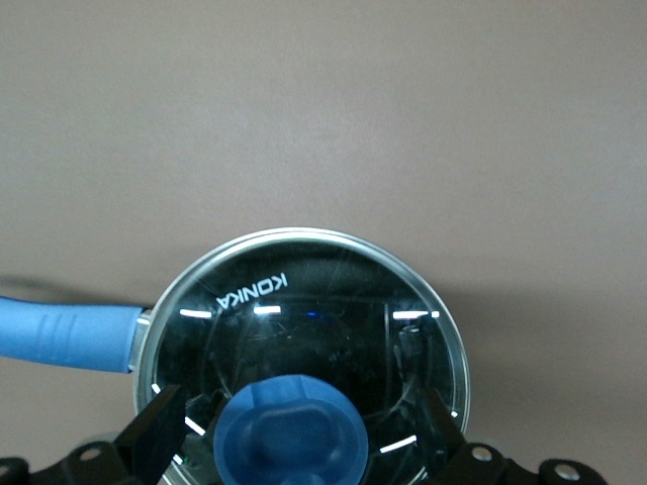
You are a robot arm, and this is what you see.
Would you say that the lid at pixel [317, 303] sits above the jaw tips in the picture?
Yes.
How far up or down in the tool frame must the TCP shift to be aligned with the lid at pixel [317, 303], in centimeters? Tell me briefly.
Go 3.2 centimeters up.
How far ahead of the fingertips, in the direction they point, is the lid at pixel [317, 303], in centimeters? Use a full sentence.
The forward offset of the lid at pixel [317, 303] from the gripper's fingertips along the approach axis is 2.9 centimeters.
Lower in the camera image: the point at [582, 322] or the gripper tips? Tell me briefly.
The gripper tips are lower in the camera image.
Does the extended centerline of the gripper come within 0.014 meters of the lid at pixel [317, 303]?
no
